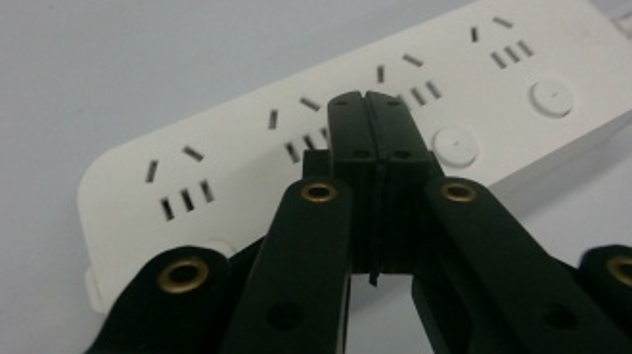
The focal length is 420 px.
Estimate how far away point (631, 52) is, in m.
0.158
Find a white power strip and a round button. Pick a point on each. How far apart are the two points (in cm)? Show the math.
White power strip: at (518, 75), depth ≈ 15.2 cm
Round button: at (456, 142), depth ≈ 13.8 cm
Offset in the image plane ≈ 3.7 cm
Depth offset = 15.2 − 13.8 = 1.4 cm
Distance = √(offset in the image plane² + depth offset²) = √(3.7² + 1.4²) = 4.0 cm
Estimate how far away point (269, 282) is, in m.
0.058
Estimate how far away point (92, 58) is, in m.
0.191
